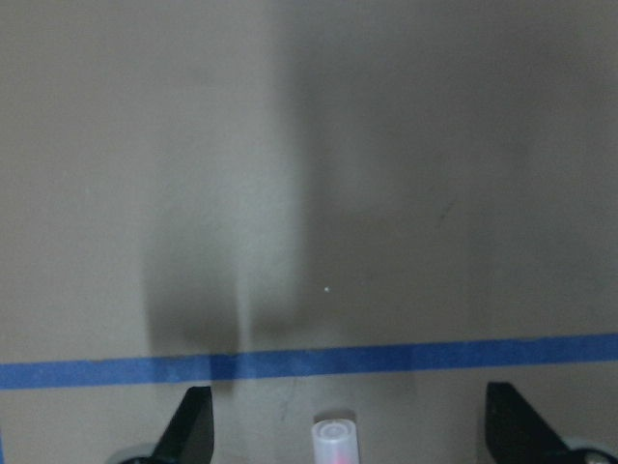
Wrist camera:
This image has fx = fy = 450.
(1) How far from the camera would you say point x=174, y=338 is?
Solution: roughly 16.2 centimetres
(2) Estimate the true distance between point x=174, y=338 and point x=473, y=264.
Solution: roughly 11.0 centimetres
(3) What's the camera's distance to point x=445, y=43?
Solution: roughly 14.9 centimetres
